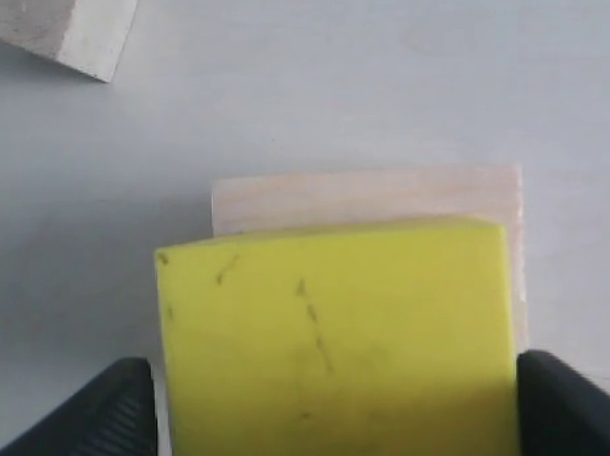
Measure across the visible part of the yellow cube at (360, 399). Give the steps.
Real size: about 5.8 cm
Edges: (170, 413), (513, 389)
Size in the image = sqrt((513 - 170)^2 + (413 - 389)^2) = 344 px
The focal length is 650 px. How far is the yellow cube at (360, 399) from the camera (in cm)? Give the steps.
Distance from the camera = focal length * real size / size in the image = 650 * 5.8 / 344 = 11.0 cm
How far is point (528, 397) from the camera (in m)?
0.105
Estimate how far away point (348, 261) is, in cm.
10.9
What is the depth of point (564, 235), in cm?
24.0
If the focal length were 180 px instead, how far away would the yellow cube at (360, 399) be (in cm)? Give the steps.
Distance from the camera = focal length * real size / size in the image = 180 * 5.8 / 344 = 3.0 cm
